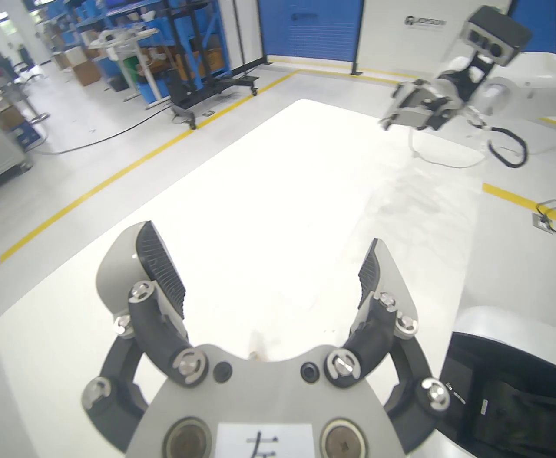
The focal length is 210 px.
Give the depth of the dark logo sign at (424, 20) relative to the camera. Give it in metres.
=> It's about 1.98 m away.
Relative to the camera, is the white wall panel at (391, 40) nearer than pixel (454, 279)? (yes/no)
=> No.
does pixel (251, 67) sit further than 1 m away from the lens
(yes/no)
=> Yes.
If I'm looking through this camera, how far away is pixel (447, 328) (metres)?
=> Around 0.28 m.
